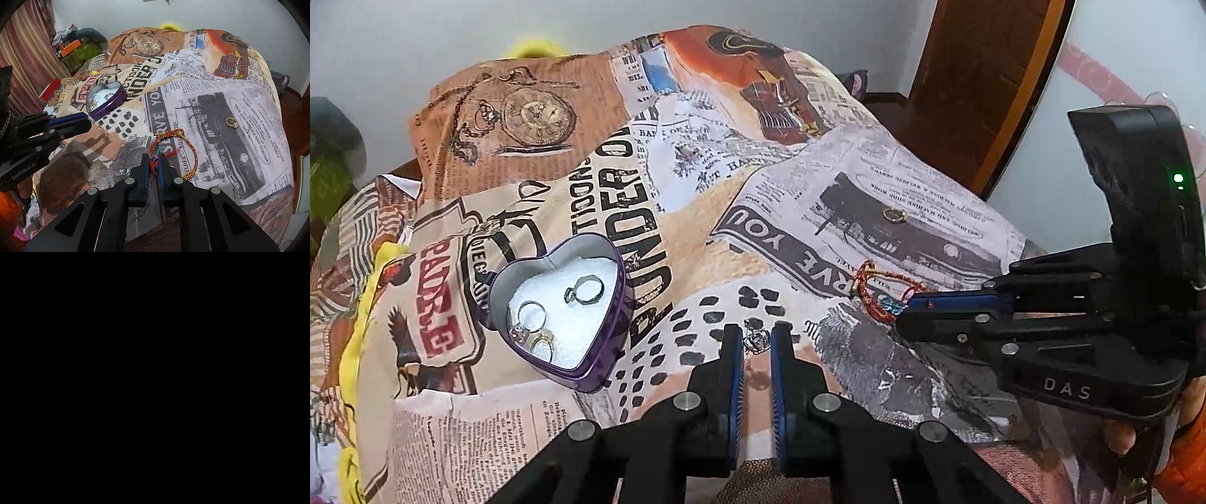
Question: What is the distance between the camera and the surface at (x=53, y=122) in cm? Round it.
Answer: 11

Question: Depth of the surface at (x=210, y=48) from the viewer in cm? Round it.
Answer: 41

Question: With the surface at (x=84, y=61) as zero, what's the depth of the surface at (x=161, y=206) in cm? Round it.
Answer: -92

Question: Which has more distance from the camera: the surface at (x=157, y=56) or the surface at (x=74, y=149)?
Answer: surface at (x=157, y=56)

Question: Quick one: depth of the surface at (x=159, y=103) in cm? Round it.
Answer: 18

